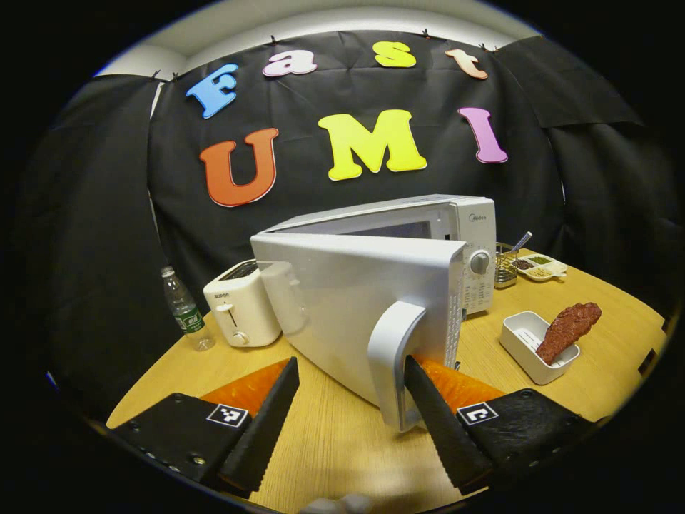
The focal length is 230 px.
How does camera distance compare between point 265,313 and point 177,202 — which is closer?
point 265,313

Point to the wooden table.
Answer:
[343,442]

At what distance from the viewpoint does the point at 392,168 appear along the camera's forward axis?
0.699 m

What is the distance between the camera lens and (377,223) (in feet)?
1.112

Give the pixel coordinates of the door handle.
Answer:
(393, 357)

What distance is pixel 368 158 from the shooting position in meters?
0.692

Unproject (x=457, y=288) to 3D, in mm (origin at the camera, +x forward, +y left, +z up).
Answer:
(120, -67, -21)

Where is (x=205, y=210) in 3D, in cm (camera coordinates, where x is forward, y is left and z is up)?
(68.3, 48.1, 18.3)

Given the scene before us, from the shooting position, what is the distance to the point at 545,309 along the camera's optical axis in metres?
0.316

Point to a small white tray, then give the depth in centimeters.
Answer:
[520,350], 22.7 centimeters

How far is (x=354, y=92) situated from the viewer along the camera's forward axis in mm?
629

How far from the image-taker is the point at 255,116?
2.088 ft

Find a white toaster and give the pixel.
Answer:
(242,310)

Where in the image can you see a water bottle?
[186,310]

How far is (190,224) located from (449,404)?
87.3cm

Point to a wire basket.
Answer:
[506,265]

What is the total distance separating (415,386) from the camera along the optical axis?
0.346 ft

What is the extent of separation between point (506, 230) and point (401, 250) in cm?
85.6

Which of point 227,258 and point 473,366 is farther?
point 227,258

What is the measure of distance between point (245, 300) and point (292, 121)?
67.9cm

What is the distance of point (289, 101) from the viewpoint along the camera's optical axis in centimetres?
63.1

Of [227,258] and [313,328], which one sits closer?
[313,328]

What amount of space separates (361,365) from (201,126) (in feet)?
3.240
